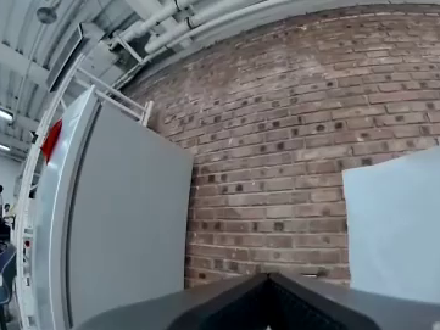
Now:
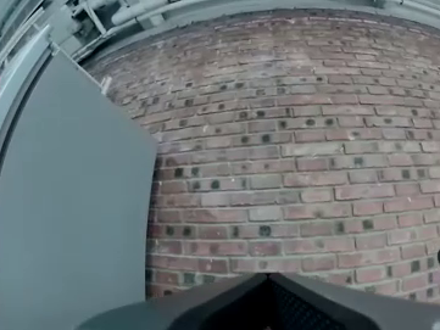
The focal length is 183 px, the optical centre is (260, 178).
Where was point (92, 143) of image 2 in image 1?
[141, 162]
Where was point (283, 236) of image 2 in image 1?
[294, 231]
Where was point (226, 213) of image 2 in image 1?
[247, 211]
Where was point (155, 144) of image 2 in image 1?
[192, 156]
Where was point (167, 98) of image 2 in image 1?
[200, 115]
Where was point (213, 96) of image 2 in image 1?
[237, 112]
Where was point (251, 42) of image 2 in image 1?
[267, 55]
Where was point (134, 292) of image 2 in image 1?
[175, 275]
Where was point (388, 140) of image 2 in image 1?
[399, 138]
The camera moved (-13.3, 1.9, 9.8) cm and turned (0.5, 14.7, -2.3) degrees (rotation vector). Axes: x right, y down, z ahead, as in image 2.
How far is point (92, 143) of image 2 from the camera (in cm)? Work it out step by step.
Same point in image 1: (141, 162)
Lens distortion: too large to triangulate
Depth ≈ 37.6 cm
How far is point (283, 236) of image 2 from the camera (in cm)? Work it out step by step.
Same point in image 1: (294, 231)
Lens distortion: small
Corrected for the turn = (294, 231) rotated by (-0.5, -14.7, 2.3) degrees = (245, 232)
Shift in x = 245 − 283 = -38 px
Pixels from centre = 245 − 260 = -15 px
Depth = (focal length × move right − pixels from centre × move ahead) / shift = (183 × (-13.3) − (-15) × 9.8) / (-38) = (-2433.9 − (-147)) / (-38) = -2286.9 / (-38) = 60.2 cm
